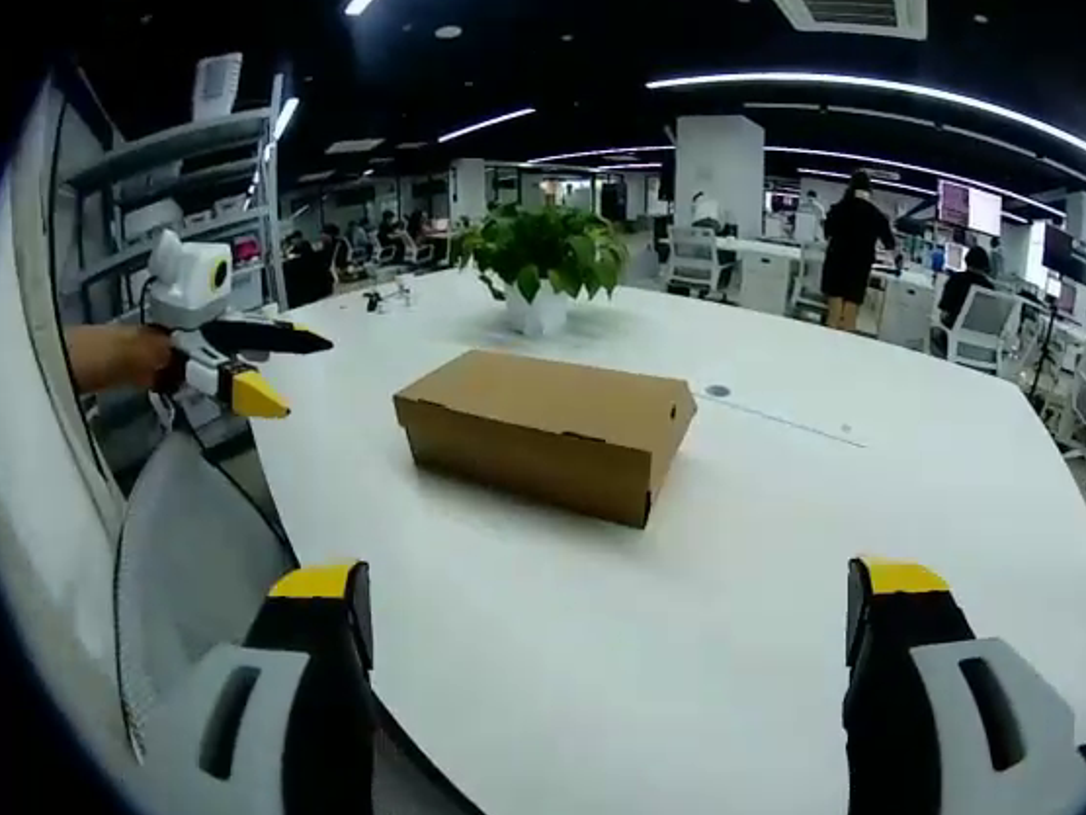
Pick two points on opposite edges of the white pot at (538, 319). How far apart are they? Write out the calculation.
Real span ≈ 13.3 cm
Edge pixels: (509, 314), (567, 303)
Apparent span = √((567 - 509)² + (314 - 303)²) = 59 px
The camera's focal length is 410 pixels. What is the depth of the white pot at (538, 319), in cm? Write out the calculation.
Distance from the camera = focal length · real span / apparent span = 410 · 13.3 / 59 = 92.4 cm
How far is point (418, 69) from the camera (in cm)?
297.7
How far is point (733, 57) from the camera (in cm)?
296.5
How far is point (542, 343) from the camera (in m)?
0.85
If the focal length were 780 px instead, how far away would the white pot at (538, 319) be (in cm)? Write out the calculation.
Distance from the camera = focal length · real span / apparent span = 780 · 13.3 / 59 = 175.8 cm
